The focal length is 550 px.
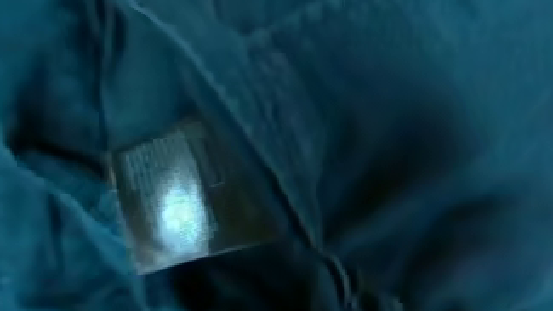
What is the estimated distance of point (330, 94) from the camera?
159mm

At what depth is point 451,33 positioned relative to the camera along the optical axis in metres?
0.157

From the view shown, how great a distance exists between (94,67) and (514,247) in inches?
5.69

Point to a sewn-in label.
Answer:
(181,199)

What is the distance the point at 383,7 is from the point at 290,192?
0.057 metres

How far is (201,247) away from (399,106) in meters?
0.073

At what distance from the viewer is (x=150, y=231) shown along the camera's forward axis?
17.4 cm

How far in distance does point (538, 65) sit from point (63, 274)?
0.547 feet

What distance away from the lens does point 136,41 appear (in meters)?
0.172

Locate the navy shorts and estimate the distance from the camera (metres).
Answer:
(422, 63), 0.157 metres

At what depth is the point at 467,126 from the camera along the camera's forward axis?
163 mm

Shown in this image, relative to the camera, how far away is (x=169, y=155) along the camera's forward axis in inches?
6.78

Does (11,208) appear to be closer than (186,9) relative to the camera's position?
No

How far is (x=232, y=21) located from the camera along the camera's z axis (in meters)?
0.152

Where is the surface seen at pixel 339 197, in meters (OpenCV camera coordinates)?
(0.018, 0.012, 0.162)

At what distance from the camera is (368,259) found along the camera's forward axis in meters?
0.164

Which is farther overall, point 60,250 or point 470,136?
point 60,250

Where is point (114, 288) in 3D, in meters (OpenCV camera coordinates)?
(-0.057, 0.046, 0.190)

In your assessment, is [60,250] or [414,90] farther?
[60,250]
